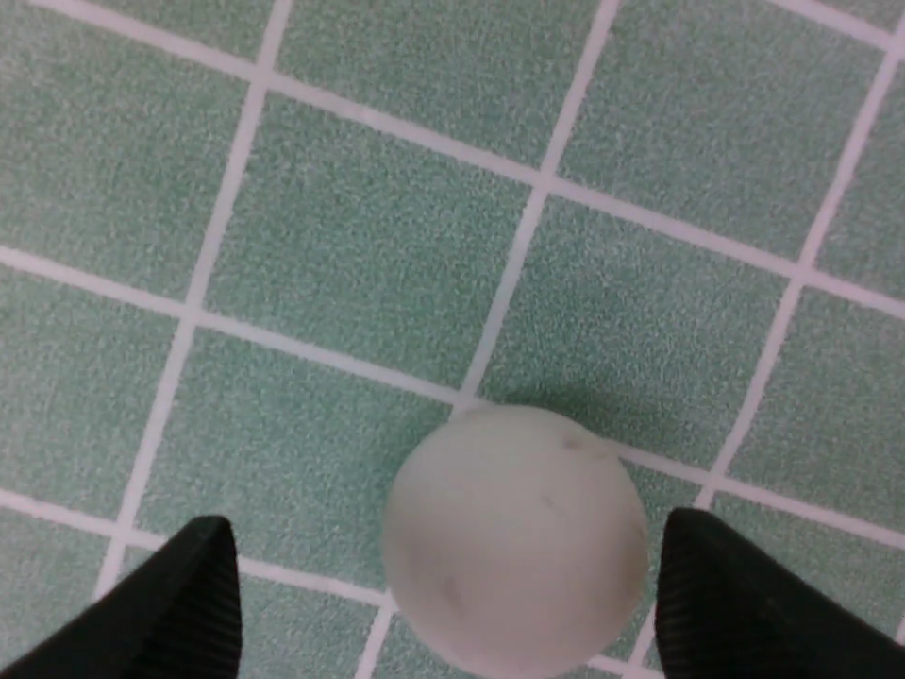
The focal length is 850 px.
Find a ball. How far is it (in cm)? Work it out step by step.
Pixel: (514, 521)
Opposite edges: (382, 542), (646, 542)
Size in pixels = 646 - 382 = 264 px
Physical size ≈ 3.9 cm
Distance from the camera = focal length · physical size / size in pixels = 850 · 3.9 / 264 = 12.6 cm
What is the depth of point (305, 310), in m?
0.143
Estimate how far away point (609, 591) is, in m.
0.121
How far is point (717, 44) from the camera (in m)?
0.141
